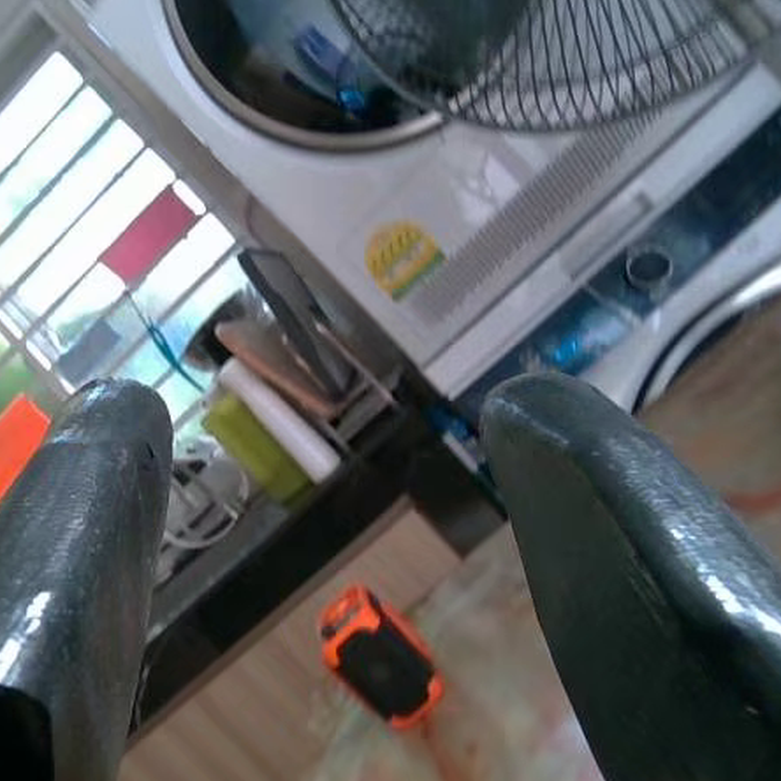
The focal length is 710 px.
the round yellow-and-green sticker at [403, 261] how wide 8.7 centimetres or so.
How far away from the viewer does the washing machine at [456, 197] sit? Somewhere near 85.1 centimetres.
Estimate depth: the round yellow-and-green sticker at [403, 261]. It's 87.3 centimetres away.
